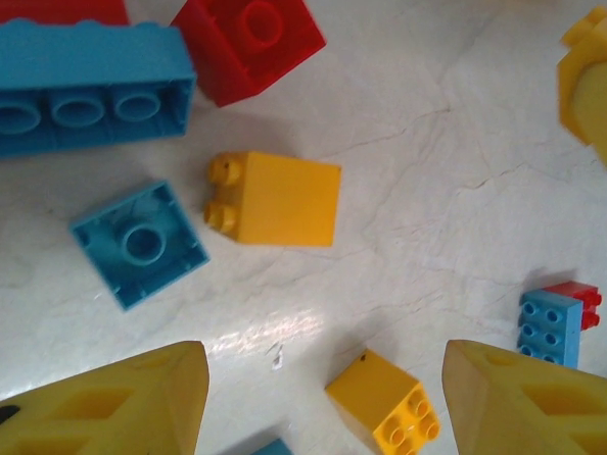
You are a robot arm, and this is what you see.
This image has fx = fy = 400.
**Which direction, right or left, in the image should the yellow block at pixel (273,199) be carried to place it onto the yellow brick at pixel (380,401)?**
right

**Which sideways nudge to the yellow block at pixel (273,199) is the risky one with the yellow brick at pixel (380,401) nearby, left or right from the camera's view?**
right

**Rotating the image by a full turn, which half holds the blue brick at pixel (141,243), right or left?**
left

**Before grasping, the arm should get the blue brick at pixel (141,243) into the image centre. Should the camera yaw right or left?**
left

